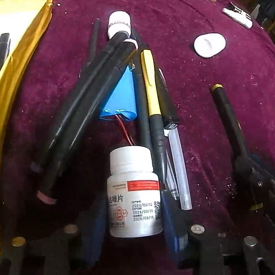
Before I go further, how long is the white pill bottle seen at 133,193?
roughly 5.6 cm

To grasp the white pill bottle seen at 133,193, what opening width is needed?
roughly 3.2 cm

Work out how far the white pill bottle seen at 133,193 is from the camera's viewpoint.
roughly 10.0 cm

